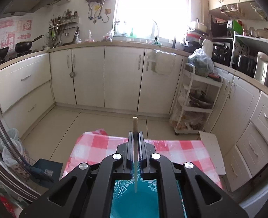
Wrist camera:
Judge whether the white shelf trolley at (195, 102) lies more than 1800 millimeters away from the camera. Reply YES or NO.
NO
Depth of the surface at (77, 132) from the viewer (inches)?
35.9 inches
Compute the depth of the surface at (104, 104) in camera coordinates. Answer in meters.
1.169 meters
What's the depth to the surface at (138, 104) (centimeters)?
114.6 centimeters
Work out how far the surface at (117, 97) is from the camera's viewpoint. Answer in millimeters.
1111 millimeters
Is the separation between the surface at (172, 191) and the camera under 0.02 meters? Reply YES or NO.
NO
